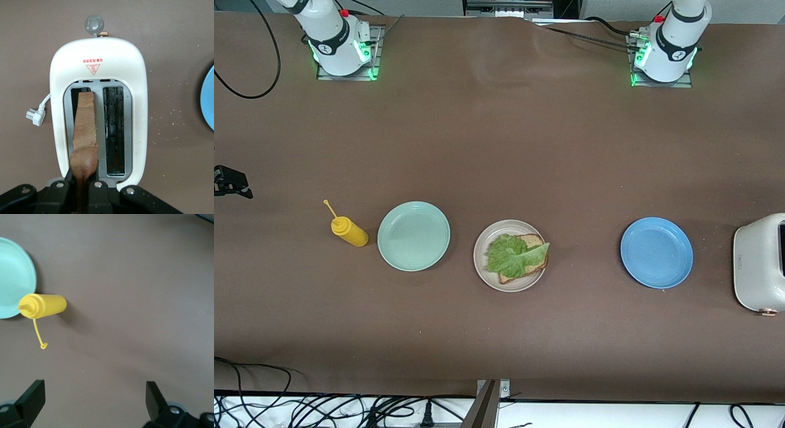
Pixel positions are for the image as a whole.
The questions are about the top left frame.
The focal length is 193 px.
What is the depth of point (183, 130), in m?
0.411
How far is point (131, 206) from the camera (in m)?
0.102
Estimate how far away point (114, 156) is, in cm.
27.4
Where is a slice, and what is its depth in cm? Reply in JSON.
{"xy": [84, 129], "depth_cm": 16.2}
